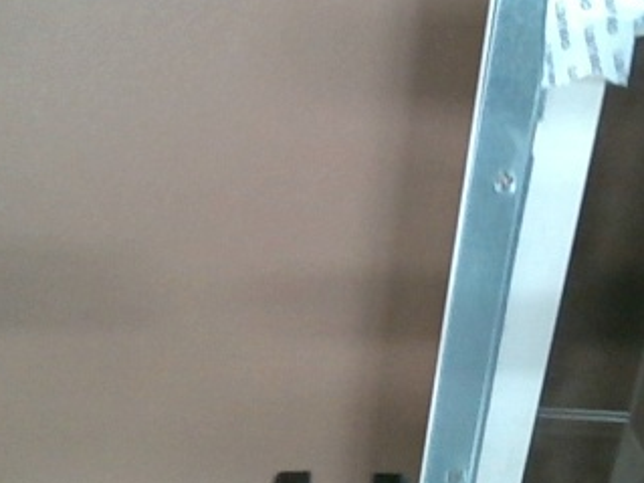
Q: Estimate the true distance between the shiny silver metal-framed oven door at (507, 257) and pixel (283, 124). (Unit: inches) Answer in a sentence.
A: From the shiny silver metal-framed oven door at (507, 257) to pixel (283, 124) it is 3.7 inches.
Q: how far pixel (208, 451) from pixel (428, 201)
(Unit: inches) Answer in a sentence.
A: A string stretched from pixel (208, 451) to pixel (428, 201) would measure 5.6 inches.
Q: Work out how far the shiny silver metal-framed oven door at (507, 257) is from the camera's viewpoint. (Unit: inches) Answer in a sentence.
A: The estimated depth of the shiny silver metal-framed oven door at (507, 257) from the camera is 10.0 inches.
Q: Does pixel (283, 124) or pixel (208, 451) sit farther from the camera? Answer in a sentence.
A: Between pixel (283, 124) and pixel (208, 451), the more distant from the lens is pixel (208, 451).
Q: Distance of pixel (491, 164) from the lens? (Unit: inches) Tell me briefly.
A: The camera depth at pixel (491, 164) is 9.5 inches.
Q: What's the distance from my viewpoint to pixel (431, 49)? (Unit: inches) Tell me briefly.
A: The distance from the camera to pixel (431, 49) is 10.7 inches.
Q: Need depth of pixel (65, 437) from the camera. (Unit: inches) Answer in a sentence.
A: As far as I can tell, pixel (65, 437) is 13.0 inches from the camera.
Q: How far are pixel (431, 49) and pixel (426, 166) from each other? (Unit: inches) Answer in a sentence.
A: A straight line from pixel (431, 49) to pixel (426, 166) would be 1.7 inches long.
